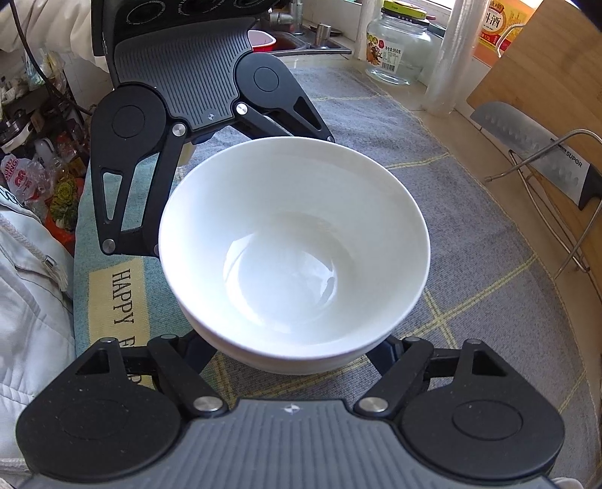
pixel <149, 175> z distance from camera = 241 millimeters
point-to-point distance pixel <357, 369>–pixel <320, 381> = 25 millimeters
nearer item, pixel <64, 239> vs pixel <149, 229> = pixel <149, 229>
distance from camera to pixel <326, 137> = 178 millimeters
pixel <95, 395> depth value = 49 millimeters
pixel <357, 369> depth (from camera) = 165 millimeters
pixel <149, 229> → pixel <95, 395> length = 93 millimeters
